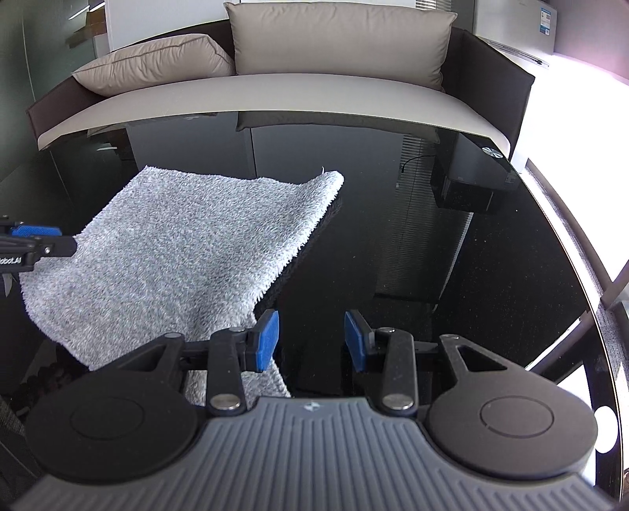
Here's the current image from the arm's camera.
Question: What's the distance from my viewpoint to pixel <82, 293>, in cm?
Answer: Around 19 centimetres

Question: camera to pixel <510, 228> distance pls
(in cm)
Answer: Around 25 centimetres

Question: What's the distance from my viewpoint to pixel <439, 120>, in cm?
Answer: Around 63 centimetres

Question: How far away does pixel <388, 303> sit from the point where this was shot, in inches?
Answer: Around 8 inches

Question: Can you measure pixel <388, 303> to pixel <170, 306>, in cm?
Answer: Around 15 centimetres

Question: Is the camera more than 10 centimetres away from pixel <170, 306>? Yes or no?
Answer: Yes

